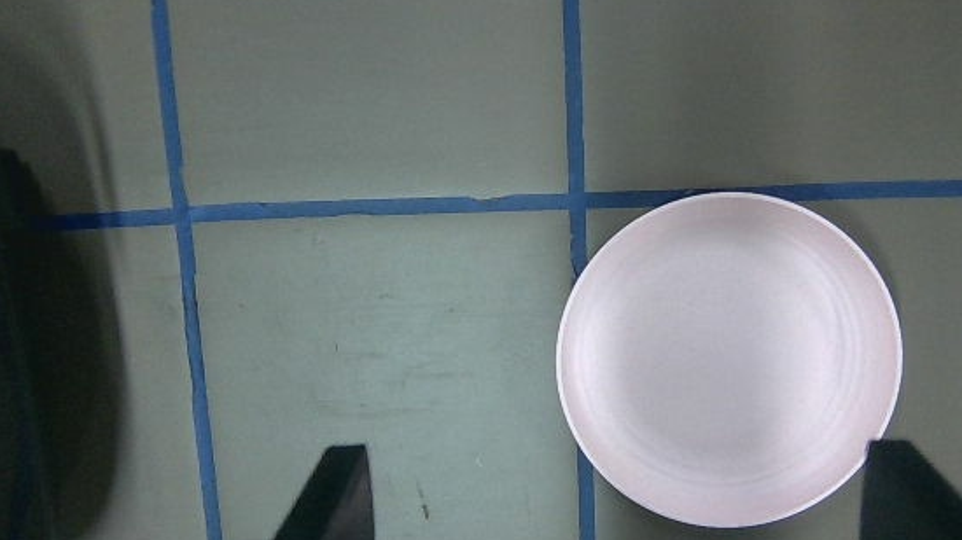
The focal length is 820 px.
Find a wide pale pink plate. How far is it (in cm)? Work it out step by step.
Pixel: (730, 359)
Endpoints: (634, 500), (822, 218)
Span in pixels = √((822 - 634)² + (500 - 218)²) = 339 px
Real span ≈ 19.9 cm
Distance from the camera = focal length × real span / span in pixels = 820 × 19.9 / 339 = 48.1 cm
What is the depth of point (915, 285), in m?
0.489
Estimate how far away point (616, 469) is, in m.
0.491
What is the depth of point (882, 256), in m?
0.487
